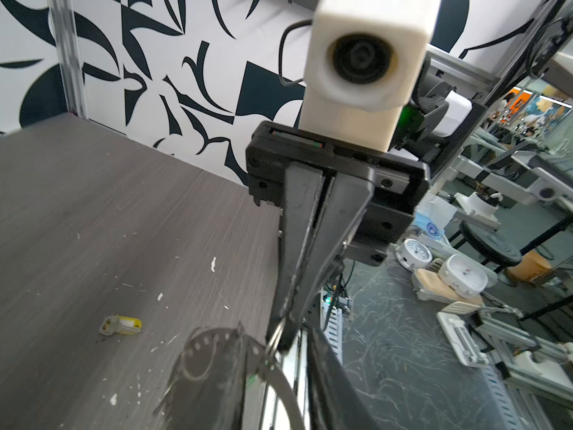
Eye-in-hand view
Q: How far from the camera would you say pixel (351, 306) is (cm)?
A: 53.8 centimetres
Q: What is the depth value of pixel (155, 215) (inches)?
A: 20.4 inches
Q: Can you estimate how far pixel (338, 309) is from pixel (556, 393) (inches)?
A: 20.0 inches
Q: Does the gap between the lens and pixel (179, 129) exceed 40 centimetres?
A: yes
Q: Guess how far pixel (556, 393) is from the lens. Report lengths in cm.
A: 56.2 centimetres
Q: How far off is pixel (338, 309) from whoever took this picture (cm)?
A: 51.8 centimetres
